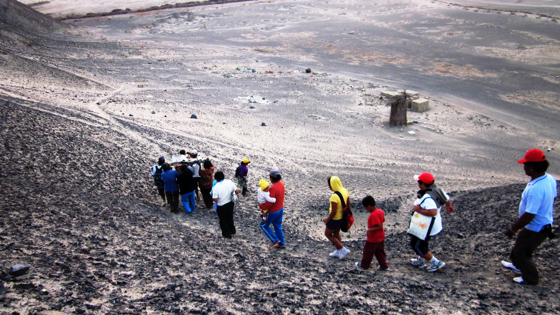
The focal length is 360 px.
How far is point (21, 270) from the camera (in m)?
4.234
